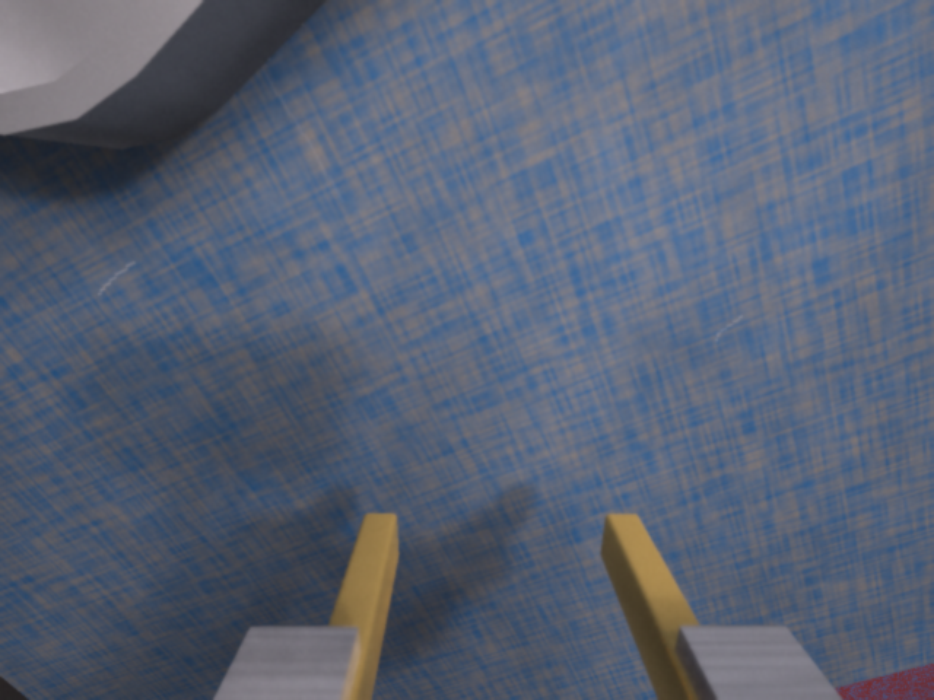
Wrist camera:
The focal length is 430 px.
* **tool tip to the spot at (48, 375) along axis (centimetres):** 4.1
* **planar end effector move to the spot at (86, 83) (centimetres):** left by 8.5, then up by 10.6
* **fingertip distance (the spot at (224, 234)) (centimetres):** 11.7
